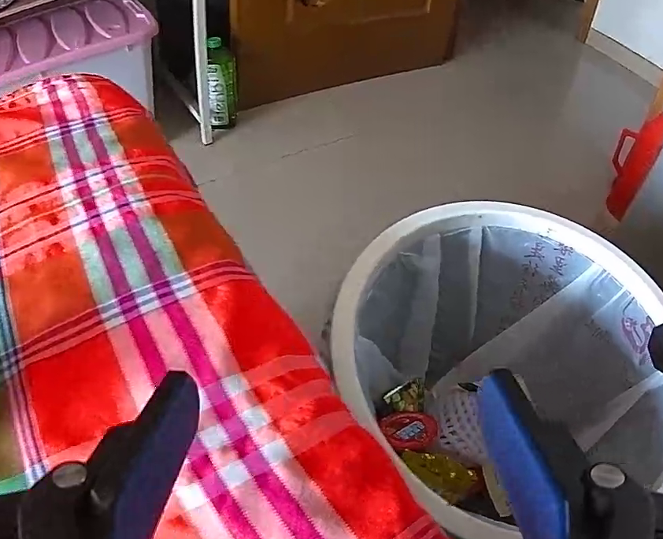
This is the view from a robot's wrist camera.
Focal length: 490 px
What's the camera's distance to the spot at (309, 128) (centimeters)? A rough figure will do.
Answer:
120 centimeters
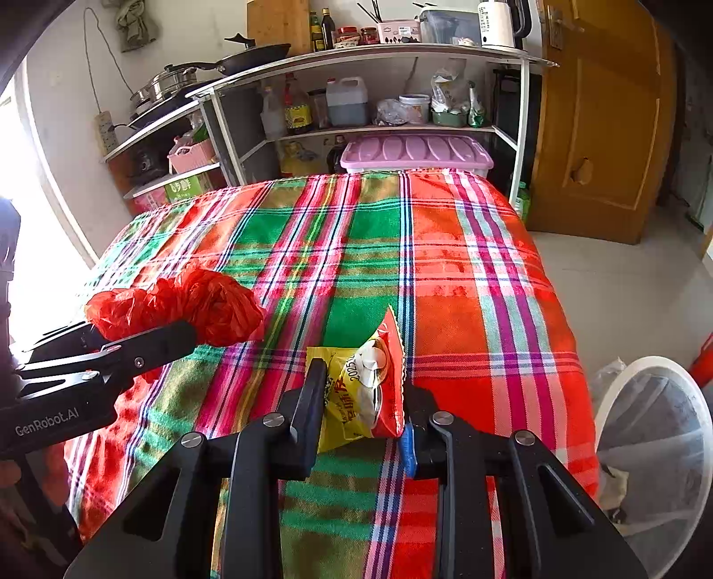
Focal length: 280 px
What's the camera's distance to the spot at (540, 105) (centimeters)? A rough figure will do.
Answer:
61 centimeters
